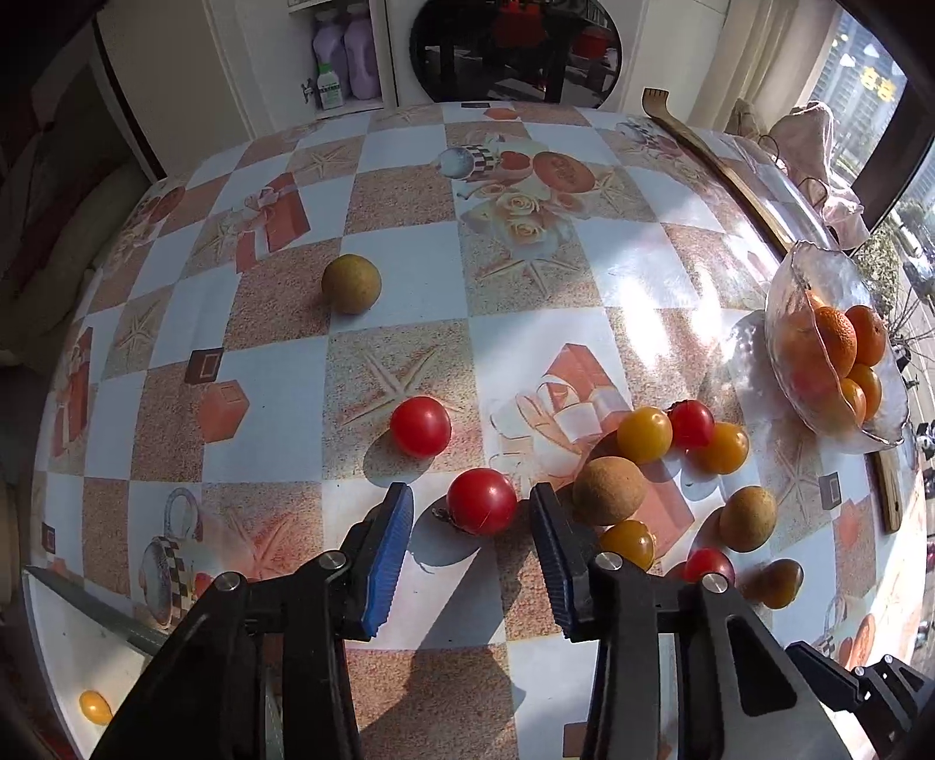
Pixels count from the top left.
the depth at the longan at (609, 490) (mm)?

107 mm

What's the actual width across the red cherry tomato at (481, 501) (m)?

0.023 m

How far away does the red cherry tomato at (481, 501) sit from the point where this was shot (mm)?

109 mm

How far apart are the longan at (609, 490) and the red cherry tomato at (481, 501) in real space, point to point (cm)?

4.1 cm

